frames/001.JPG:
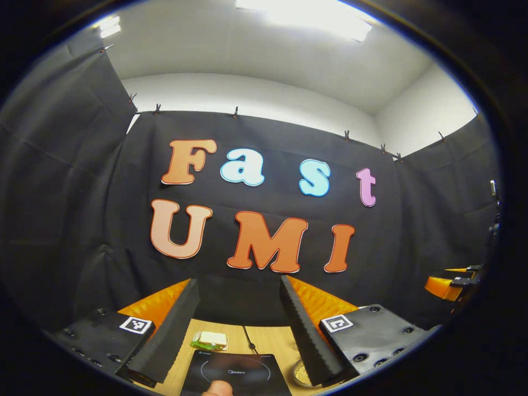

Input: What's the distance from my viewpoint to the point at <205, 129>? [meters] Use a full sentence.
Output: Seen from the camera, the point at <205, 129> lies at a depth of 0.734 m.
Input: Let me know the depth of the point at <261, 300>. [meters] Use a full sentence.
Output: The image puts the point at <261, 300> at a depth of 0.659 m.
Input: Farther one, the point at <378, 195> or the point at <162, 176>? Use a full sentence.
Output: Between the point at <378, 195> and the point at <162, 176>, the object deeper in the scene is the point at <378, 195>.
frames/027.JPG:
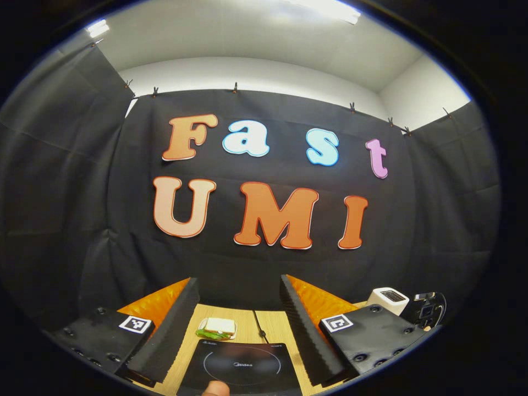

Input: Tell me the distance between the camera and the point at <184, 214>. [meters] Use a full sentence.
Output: Relative to the camera, the point at <184, 214> sits at a depth of 0.630 m.
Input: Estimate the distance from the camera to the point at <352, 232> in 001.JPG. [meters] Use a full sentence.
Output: As far as I can tell, the point at <352, 232> in 001.JPG is 0.743 m from the camera.
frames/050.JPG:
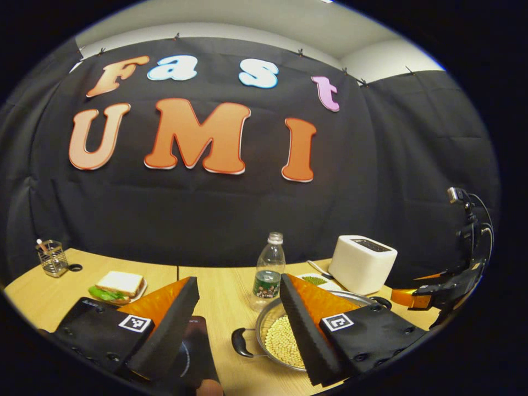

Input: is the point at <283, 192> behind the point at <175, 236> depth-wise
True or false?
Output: True.
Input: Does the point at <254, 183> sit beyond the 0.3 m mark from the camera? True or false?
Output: True.
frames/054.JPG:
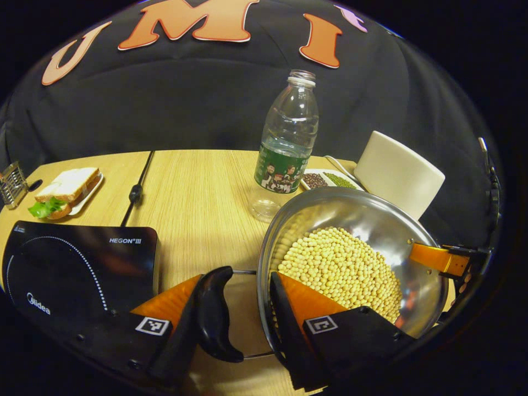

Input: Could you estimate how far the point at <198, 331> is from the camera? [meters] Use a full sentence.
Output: The point at <198, 331> appears at a camera distance of 0.065 m.
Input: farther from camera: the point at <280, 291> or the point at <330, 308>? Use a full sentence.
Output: Of the point at <280, 291> and the point at <330, 308>, the camera is farther from the point at <280, 291>.
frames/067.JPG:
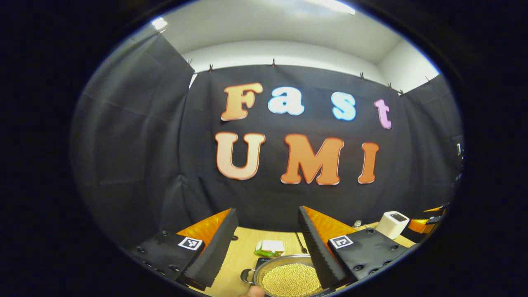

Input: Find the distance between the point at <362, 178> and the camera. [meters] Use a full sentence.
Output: The estimated depth of the point at <362, 178> from the camera is 0.495 m.
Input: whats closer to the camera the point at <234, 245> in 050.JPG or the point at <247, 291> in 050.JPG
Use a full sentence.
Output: Between the point at <234, 245> in 050.JPG and the point at <247, 291> in 050.JPG, the lens is nearest to the point at <247, 291> in 050.JPG.
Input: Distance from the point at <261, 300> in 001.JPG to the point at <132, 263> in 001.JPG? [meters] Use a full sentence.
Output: From the point at <132, 263> in 001.JPG to the point at <261, 300> in 001.JPG it is 0.621 m.
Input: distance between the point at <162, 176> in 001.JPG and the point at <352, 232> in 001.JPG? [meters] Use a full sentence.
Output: The point at <162, 176> in 001.JPG and the point at <352, 232> in 001.JPG are 0.912 m apart.
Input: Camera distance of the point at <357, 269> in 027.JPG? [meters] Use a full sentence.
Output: From where the picture was taken, the point at <357, 269> in 027.JPG is about 0.685 m away.
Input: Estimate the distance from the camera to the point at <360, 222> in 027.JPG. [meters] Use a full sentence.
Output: The point at <360, 222> in 027.JPG lies at roughly 0.683 m from the camera.
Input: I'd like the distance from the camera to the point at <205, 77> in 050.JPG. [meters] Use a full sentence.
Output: Measured from the camera, the point at <205, 77> in 050.JPG is 0.490 m away.
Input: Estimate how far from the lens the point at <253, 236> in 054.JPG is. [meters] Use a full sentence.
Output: From where the picture was taken, the point at <253, 236> in 054.JPG is about 0.206 m away.
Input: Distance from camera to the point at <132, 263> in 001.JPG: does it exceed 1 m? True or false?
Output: False.
